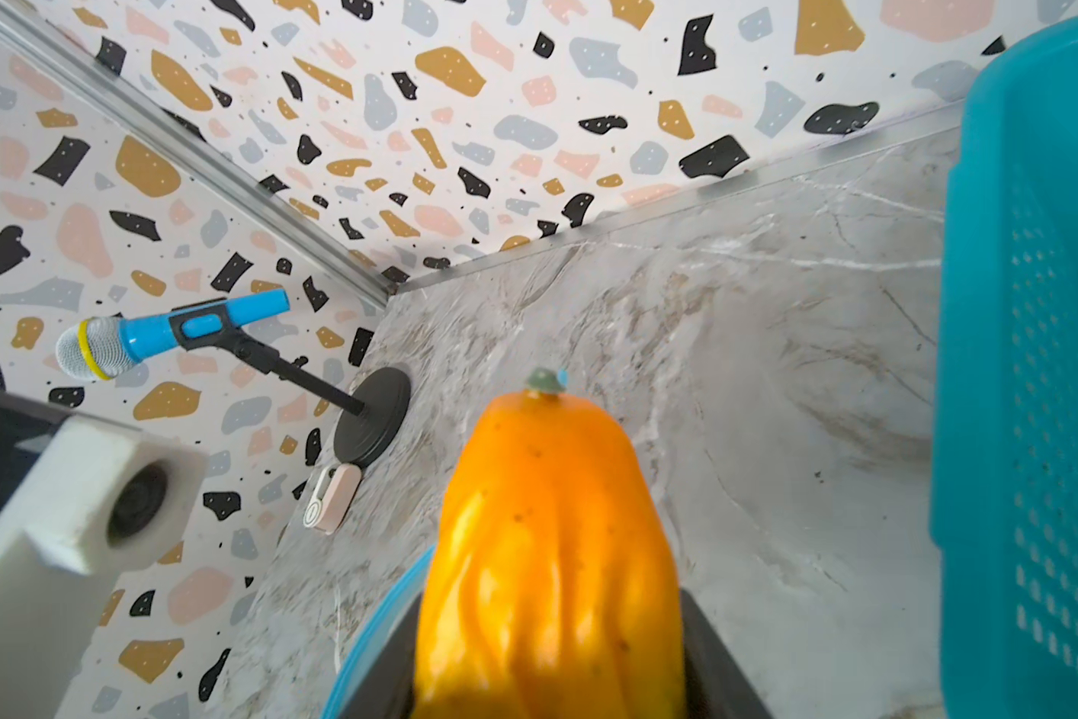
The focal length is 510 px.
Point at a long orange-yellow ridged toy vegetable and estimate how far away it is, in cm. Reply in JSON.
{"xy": [551, 663], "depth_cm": 6.3}
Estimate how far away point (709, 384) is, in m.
0.34
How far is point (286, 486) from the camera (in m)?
0.67
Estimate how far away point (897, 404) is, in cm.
26.9
